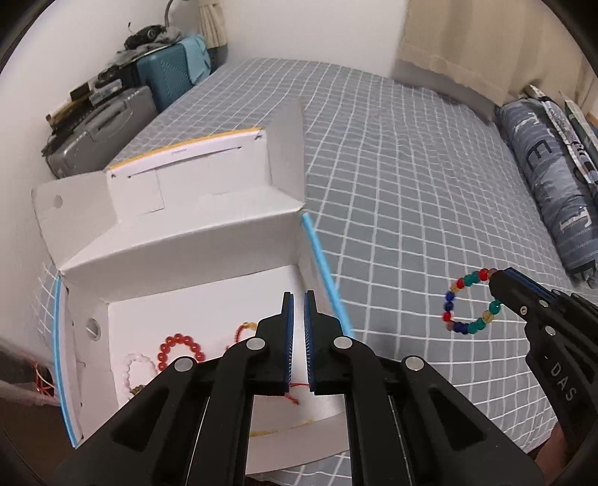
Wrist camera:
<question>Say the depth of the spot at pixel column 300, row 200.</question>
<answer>Approximately 24.7 cm.</answer>
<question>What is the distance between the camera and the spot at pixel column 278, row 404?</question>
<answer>That's 23.5 cm.</answer>
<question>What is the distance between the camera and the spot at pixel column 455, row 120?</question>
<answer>Approximately 68.7 cm.</answer>
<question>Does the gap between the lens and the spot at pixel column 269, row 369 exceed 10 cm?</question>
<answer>no</answer>
